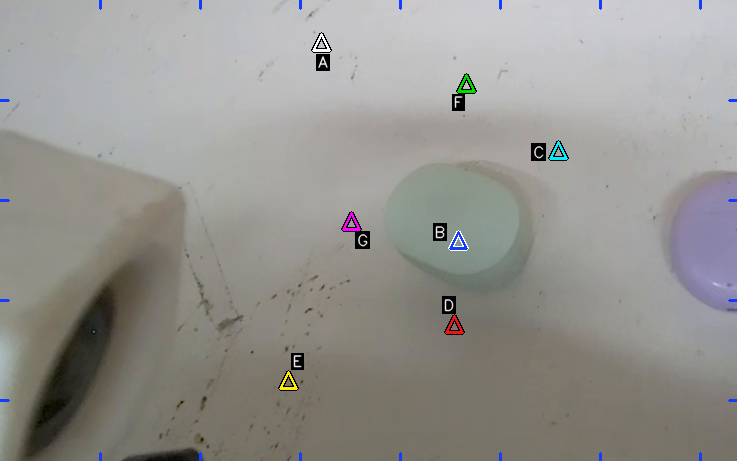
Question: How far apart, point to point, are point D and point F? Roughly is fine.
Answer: Approximately 116 millimeters.

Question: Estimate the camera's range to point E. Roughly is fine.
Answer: That's 289 millimeters.

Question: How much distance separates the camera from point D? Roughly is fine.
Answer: Close to 264 millimeters.

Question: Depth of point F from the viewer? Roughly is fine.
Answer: Close to 316 millimeters.

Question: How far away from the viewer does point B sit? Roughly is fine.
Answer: Roughly 251 millimeters.

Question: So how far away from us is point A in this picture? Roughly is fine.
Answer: Point A sits about 373 millimeters away.

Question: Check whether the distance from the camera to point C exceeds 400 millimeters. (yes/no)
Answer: No

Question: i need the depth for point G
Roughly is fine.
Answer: Looks like 310 millimeters.

